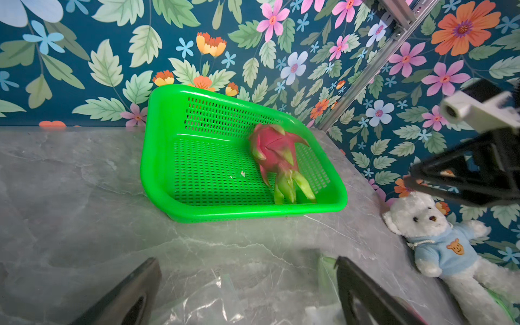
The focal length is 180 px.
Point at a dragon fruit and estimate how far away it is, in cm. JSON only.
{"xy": [273, 150], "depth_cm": 38.5}
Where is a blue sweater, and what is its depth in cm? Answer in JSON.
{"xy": [452, 253], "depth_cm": 46.5}
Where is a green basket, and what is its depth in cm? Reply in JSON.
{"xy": [203, 183], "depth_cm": 35.5}
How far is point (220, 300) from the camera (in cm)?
25.2
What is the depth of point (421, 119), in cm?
59.1
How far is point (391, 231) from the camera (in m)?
0.538
